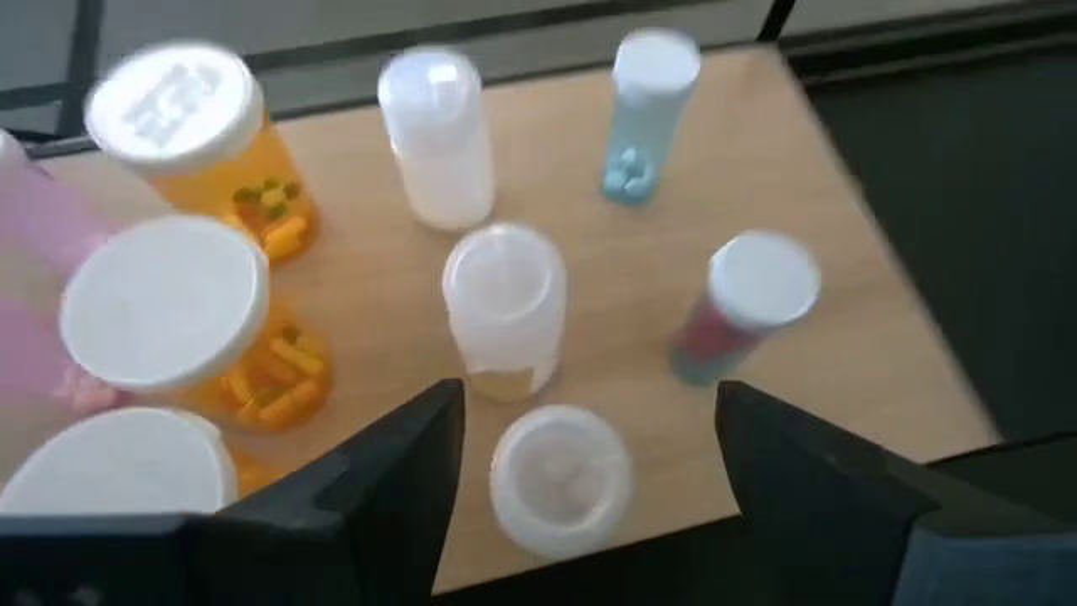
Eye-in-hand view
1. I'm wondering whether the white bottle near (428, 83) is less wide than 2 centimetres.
nope
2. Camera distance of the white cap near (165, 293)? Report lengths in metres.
0.128 metres
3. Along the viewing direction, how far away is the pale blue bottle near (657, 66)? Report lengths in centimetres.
17.0 centimetres
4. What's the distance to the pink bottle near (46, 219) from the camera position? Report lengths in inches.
6.7 inches
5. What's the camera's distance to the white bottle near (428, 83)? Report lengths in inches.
6.5 inches
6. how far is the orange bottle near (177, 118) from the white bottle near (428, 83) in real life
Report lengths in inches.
2.8 inches
